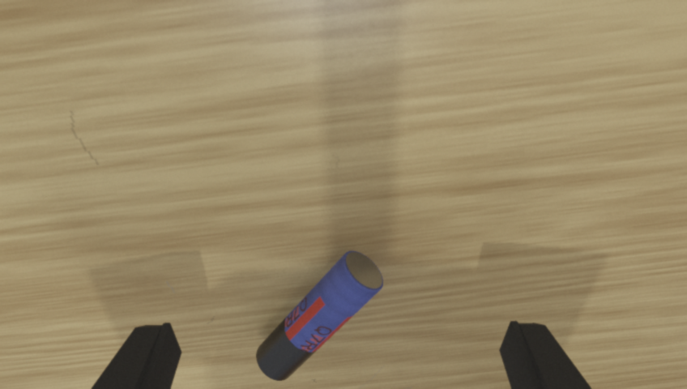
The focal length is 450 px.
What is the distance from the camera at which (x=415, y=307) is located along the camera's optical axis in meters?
0.148

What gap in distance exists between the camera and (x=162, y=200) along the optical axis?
11.9cm

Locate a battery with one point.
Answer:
[319, 315]

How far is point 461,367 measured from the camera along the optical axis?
0.554 feet

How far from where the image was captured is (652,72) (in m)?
0.105

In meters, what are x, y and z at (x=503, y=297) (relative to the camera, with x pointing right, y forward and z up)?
(0.053, 0.147, -0.034)

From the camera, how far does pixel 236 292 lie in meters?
0.140

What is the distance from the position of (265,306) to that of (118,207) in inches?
2.13

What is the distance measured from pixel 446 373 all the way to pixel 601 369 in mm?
61

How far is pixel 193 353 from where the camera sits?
0.156 metres

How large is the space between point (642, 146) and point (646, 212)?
24 mm

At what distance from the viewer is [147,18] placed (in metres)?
0.093

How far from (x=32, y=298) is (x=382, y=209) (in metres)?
0.111

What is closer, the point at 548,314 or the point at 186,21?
the point at 186,21

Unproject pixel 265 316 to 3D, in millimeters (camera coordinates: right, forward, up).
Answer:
(-26, 147, -40)

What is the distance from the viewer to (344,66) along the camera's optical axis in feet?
0.330

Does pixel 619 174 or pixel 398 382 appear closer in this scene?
pixel 619 174

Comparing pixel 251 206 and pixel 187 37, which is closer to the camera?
pixel 187 37
